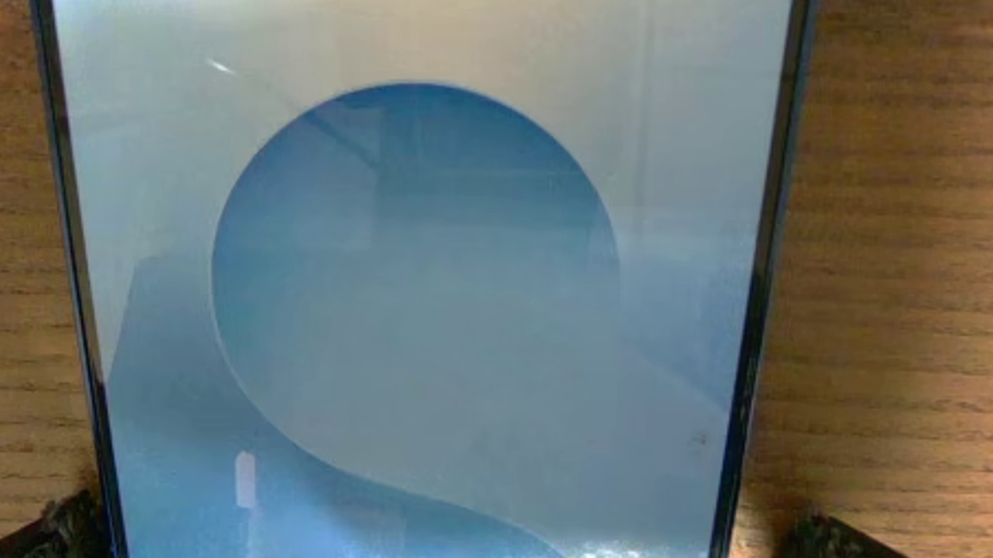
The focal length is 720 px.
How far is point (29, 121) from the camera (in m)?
0.08
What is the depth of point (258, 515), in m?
0.09
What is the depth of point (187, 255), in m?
0.08
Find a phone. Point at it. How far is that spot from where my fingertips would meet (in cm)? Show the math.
Where the fingertips would meet: at (440, 557), depth ≈ 9.5 cm
Phone: at (425, 119), depth ≈ 7.1 cm
Forward = object depth − fingertip depth = 7.1 − 9.5 = -2.4 cm
Right of the fingertips ≈ -0.1 cm
Down from the fingertips ≈ -5.2 cm
Straight-line distance = √(forward² + right² + down²) = √((-2.4)² + (-0.1)² + (-5.2)²) = 5.7 cm
